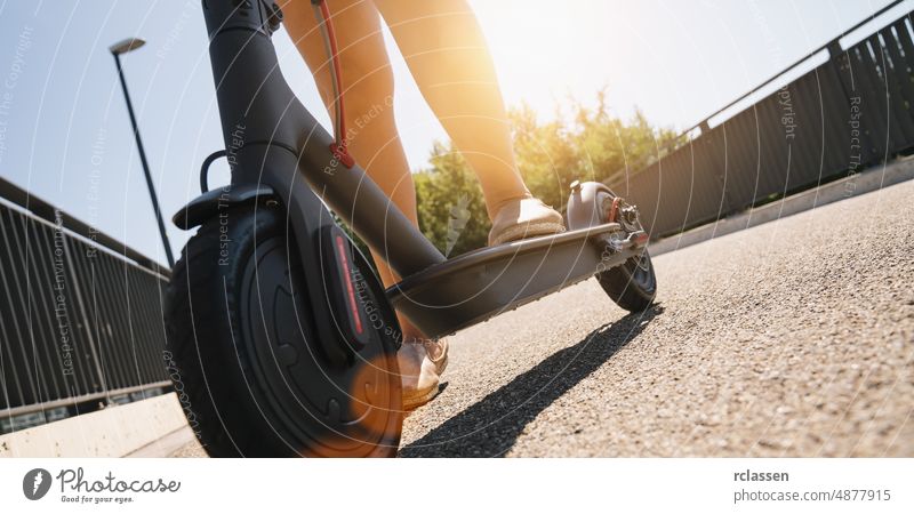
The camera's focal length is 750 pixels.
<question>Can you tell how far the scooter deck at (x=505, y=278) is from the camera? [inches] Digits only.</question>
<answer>41.9</answer>
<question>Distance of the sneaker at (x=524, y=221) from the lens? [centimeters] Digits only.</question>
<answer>118.9</answer>
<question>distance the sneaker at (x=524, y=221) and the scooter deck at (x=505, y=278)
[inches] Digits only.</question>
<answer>6.2</answer>
